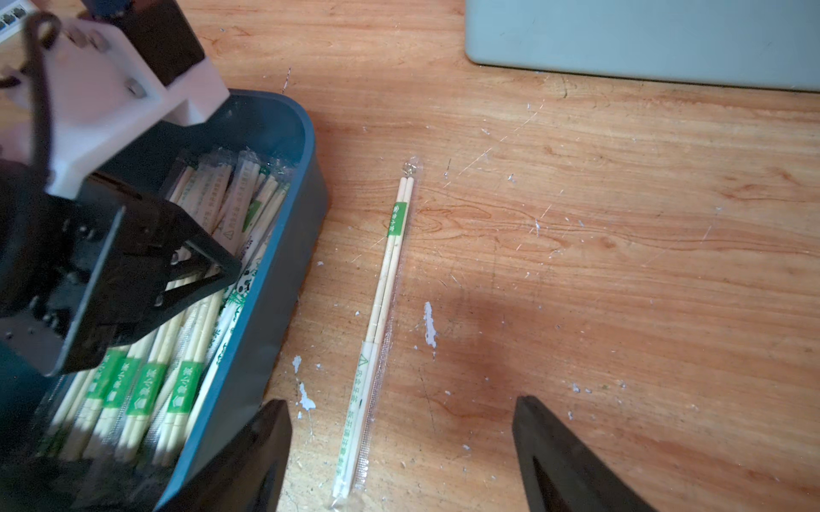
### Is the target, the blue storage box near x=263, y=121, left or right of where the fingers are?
left

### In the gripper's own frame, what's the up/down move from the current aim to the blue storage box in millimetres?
up 72 mm

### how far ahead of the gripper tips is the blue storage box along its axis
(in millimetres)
168 mm

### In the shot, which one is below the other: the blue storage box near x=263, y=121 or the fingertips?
the fingertips

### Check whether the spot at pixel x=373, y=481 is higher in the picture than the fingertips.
no

